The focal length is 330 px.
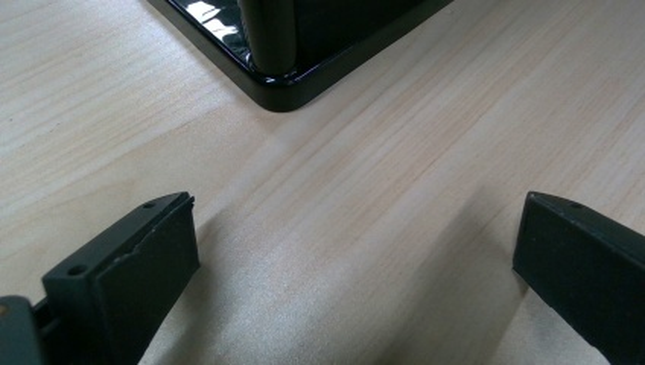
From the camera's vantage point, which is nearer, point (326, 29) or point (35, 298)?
point (35, 298)

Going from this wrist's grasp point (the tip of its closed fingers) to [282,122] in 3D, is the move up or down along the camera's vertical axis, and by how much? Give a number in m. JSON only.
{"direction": "up", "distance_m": 0.029}

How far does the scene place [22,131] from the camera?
0.383 feet

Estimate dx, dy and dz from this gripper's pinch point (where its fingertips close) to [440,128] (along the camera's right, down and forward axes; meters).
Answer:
(0.033, -0.027, 0.005)

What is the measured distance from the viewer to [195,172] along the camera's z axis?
110 mm

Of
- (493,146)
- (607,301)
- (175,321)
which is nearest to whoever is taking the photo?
(607,301)

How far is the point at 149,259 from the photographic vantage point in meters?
0.065

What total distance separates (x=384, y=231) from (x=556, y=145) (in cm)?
7.1

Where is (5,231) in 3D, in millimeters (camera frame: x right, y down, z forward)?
(-97, 15, 100)

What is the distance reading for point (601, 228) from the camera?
0.214ft

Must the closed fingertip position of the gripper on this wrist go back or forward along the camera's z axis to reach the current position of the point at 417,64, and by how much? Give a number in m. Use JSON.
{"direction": "forward", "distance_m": 0.019}

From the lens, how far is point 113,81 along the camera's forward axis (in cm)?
12.7

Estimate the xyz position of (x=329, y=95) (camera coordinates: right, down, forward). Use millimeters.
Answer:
(2, -33, 125)

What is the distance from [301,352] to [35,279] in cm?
7.9

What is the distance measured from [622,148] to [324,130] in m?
0.105

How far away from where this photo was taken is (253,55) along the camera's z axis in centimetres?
10.9

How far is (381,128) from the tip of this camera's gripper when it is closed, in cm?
2.9

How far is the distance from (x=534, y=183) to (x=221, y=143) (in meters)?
0.107

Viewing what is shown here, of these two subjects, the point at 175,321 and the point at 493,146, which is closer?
the point at 175,321

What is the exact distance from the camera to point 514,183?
109 millimetres

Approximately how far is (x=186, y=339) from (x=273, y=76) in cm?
8.4

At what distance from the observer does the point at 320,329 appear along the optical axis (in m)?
0.089

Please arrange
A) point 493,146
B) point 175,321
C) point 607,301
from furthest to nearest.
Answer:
point 493,146
point 175,321
point 607,301

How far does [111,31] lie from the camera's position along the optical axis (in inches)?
5.50

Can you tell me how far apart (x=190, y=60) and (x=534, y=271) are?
0.137 meters

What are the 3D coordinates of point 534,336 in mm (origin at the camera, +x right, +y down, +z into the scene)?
(57, 42, 89)
